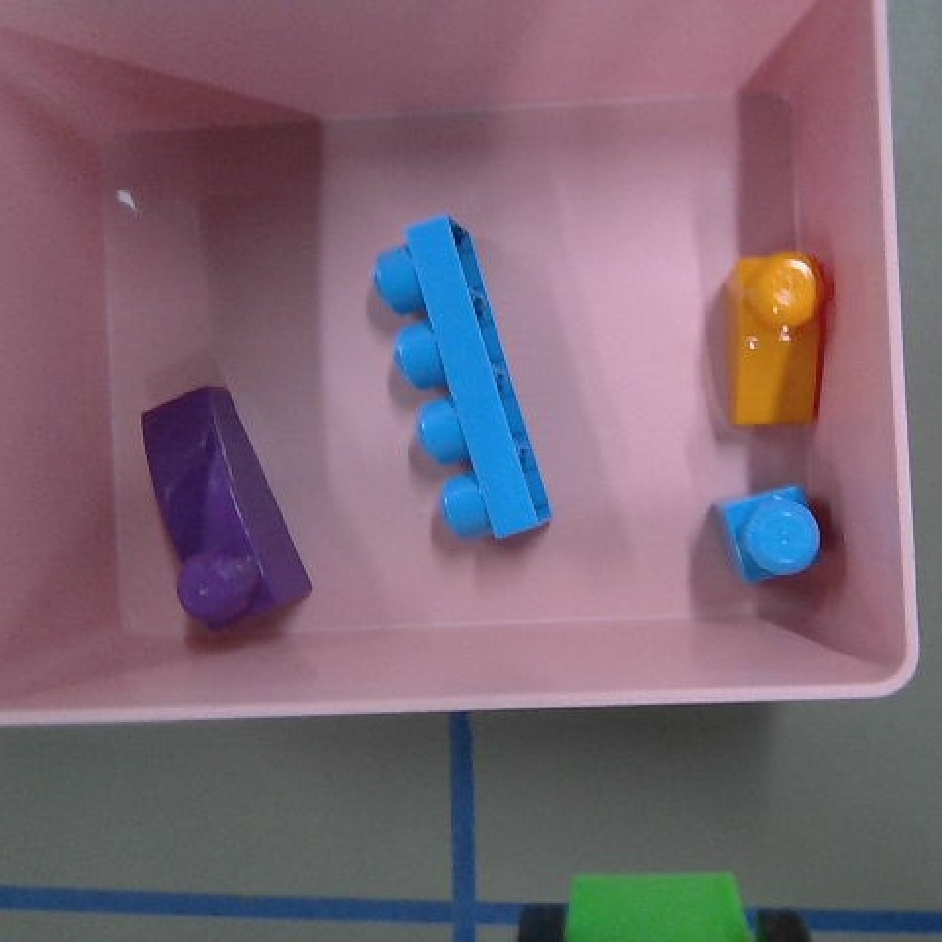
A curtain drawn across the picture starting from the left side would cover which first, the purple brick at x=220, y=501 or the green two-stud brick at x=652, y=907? the purple brick
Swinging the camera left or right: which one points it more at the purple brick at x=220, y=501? left
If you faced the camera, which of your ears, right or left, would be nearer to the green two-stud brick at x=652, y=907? left
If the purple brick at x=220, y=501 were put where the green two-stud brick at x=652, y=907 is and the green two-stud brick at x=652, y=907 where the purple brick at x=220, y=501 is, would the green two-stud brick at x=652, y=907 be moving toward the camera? no
